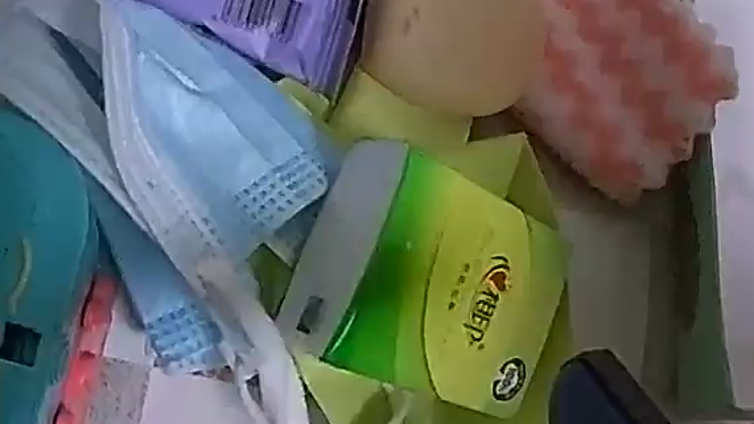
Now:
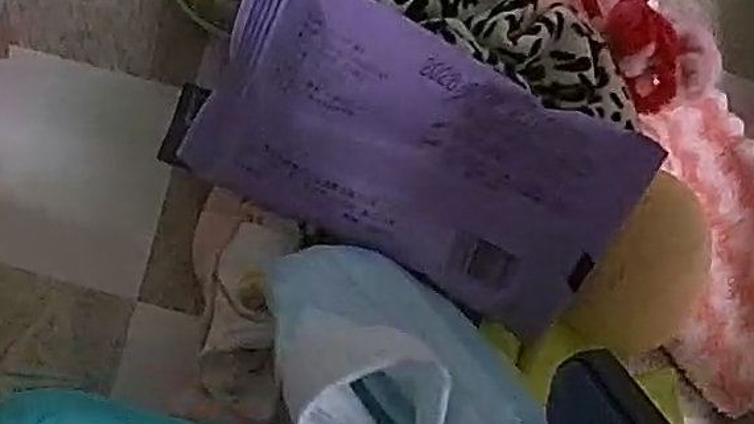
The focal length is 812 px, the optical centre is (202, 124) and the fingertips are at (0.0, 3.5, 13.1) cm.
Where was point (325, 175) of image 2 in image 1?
out of view
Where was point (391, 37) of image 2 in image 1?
out of view
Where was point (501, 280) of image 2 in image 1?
[285, 29]
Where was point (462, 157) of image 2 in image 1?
out of view
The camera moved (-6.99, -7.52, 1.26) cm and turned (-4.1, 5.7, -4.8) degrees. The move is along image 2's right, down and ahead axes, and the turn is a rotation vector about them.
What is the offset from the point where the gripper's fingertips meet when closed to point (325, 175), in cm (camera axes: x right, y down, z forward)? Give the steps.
Match in image 1: out of view, so can't triangulate
Estimated depth ≈ 18.3 cm
Right of the camera = (x − centre x) × depth / focal length = (325 − 202) × 18.3 / 812 = 2.8 cm
Down from the camera = (y − centre y) × depth / focal length = (175 − 124) × 18.3 / 812 = 1.1 cm
From the fingertips = (right, down, depth) − fingertips = (2.8, 1.1, 18.3) − (0.0, 3.5, 13.1) = (2.8, -2.4, 5.2) cm
Between the fingers? no
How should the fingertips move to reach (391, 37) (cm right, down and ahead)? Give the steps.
Match in image 1: out of view, so can't triangulate
Estimated depth ≈ 17.0 cm
Right of the camera = (x − centre x) × depth / focal length = (391 − 202) × 17.0 / 812 = 4.0 cm
Down from the camera = (y − centre y) × depth / focal length = (37 − 124) × 17.0 / 812 = -1.8 cm
From the fingertips = (right, down, depth) − fingertips = (4.0, -1.8, 17.0) − (0.0, 3.5, 13.1) = (4.0, -5.3, 3.9) cm
Between the fingers? no
